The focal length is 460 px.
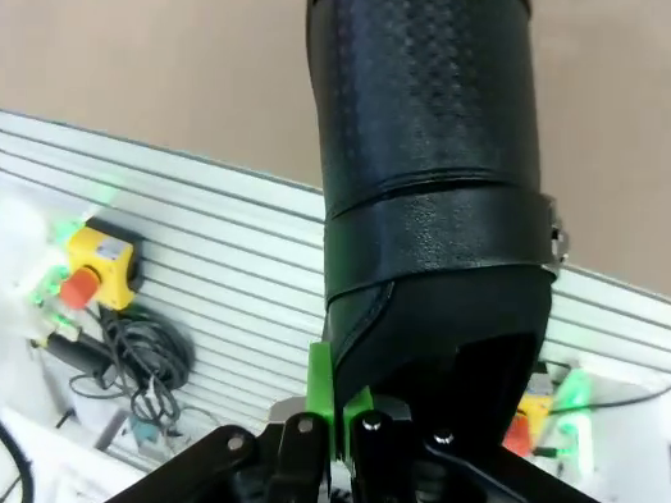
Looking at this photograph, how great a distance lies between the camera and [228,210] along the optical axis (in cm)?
46.2

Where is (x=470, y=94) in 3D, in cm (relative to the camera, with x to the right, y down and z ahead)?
(3.7, -4.3, 12.0)

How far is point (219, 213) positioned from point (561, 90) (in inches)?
13.86

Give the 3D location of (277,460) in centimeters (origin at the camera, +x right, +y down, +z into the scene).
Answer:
(-1.5, 5.3, 11.1)

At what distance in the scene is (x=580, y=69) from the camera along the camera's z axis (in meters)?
0.197

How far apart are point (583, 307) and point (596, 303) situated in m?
0.014

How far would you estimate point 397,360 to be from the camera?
0.125m

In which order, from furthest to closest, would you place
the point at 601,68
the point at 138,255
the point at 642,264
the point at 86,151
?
the point at 138,255 > the point at 86,151 > the point at 642,264 > the point at 601,68

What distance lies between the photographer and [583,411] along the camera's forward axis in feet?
1.556

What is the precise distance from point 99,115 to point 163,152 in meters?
0.170

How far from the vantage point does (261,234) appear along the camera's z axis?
0.470 m

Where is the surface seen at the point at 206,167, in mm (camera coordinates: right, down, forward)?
(-126, -82, 438)

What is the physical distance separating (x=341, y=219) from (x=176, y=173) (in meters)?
0.365

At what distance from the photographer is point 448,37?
0.392ft

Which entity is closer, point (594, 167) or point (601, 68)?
point (601, 68)

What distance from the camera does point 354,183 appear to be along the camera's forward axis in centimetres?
12.8

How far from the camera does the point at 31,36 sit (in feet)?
0.812

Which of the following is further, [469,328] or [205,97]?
[205,97]

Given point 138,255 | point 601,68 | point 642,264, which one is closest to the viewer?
point 601,68

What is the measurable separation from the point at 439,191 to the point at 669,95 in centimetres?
17.6

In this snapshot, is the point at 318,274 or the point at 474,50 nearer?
the point at 474,50

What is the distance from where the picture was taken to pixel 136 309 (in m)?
0.583

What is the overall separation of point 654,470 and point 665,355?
0.134 metres
